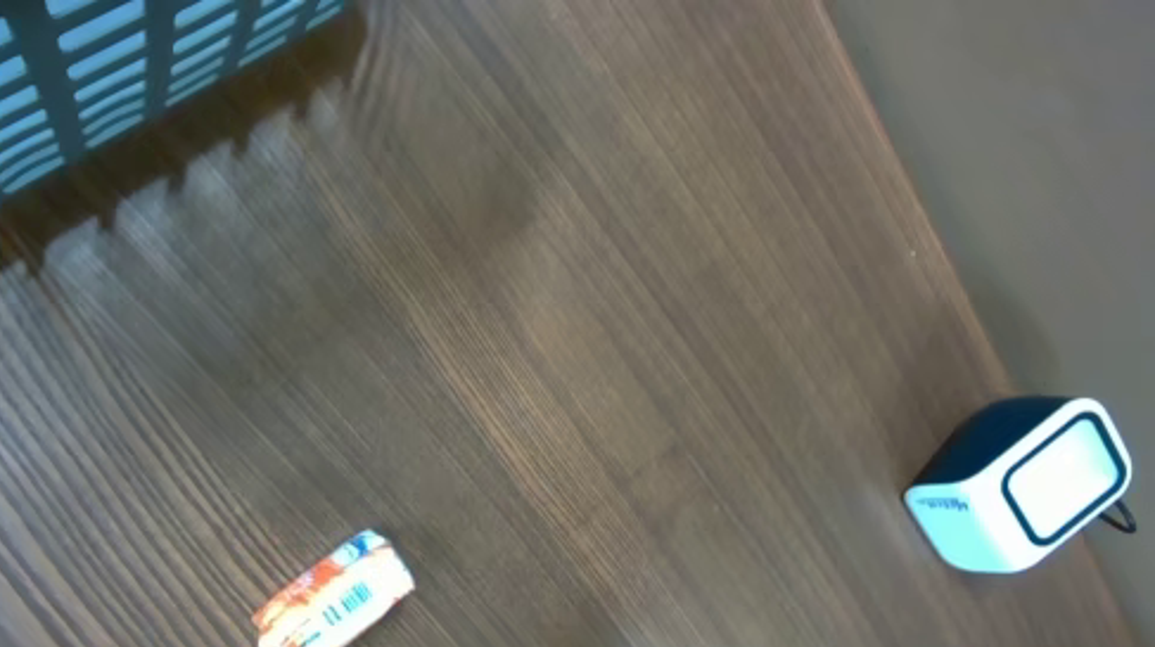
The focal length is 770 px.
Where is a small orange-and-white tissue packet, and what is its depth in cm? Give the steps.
Pixel: (347, 591)
Opposite edges: (306, 575), (357, 634)
Apparent size = √((357 − 306)² + (634 − 575)²) = 78 px
True size ≈ 3.7 cm
Distance = focal length × true size / apparent size = 770 × 3.7 / 78 = 36.5 cm
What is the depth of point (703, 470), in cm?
49.3
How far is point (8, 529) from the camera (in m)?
0.343
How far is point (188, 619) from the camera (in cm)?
37.3
